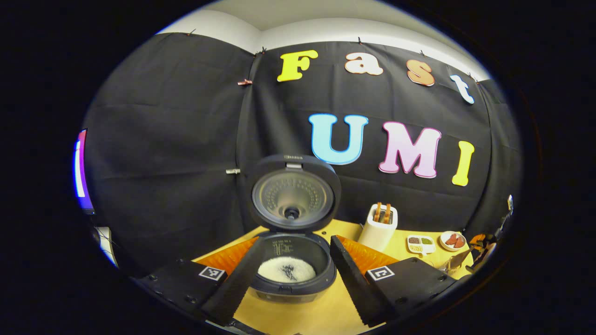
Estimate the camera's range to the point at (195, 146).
~69.1 centimeters

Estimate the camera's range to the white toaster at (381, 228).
~44.8 centimeters

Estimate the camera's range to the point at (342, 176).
~79.4 centimeters

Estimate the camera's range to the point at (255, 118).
~97.2 centimeters

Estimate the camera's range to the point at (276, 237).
~39.0 centimeters

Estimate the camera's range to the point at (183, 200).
~63.5 centimeters

